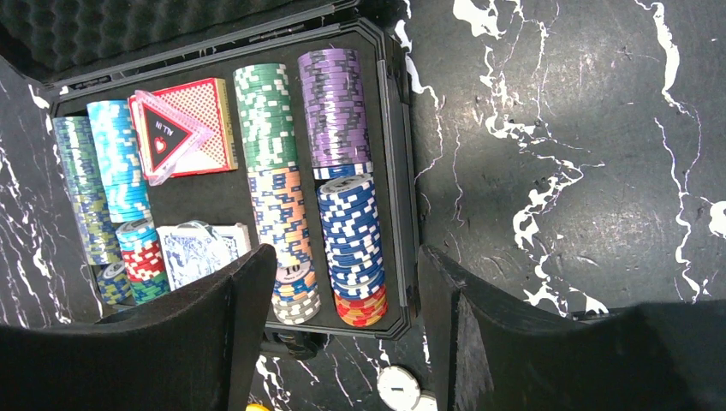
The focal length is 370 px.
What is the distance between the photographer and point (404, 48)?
0.262 m

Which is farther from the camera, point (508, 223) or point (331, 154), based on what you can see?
point (508, 223)

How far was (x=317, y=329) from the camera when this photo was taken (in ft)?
0.903

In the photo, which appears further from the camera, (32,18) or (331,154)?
(32,18)

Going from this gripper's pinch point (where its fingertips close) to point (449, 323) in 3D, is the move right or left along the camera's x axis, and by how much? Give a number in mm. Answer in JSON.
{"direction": "right", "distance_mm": 30}

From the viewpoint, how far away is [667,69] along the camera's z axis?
210mm

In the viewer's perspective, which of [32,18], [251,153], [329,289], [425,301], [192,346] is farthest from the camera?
[32,18]

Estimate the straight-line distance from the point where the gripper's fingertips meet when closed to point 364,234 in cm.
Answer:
8.5

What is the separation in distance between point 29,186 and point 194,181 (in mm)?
343

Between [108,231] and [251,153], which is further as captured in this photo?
[108,231]

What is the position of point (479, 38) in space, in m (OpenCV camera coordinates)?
(0.076, -0.112, 0.242)

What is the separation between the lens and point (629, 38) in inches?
8.38

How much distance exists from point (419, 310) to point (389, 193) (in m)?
0.094

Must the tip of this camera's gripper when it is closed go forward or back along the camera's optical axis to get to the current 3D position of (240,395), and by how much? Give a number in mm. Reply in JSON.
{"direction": "back", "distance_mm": 41}

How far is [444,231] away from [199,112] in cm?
20.0

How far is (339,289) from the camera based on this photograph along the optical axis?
25.1 cm

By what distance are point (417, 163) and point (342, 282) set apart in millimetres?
102

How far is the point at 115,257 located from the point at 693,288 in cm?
45.0

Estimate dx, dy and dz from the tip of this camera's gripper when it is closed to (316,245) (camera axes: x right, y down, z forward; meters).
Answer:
(-0.025, 0.008, 0.112)

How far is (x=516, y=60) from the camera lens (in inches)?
9.33

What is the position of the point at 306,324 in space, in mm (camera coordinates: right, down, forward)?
(-43, 86, 278)

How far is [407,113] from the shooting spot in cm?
25.6

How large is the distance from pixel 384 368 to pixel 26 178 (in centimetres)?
50.4

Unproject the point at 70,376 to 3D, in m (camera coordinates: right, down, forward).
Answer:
(-0.039, 0.022, 0.049)

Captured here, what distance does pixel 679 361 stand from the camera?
3.2 cm

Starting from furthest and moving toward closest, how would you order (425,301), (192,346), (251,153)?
(251,153) > (425,301) > (192,346)

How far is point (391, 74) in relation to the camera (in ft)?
0.744
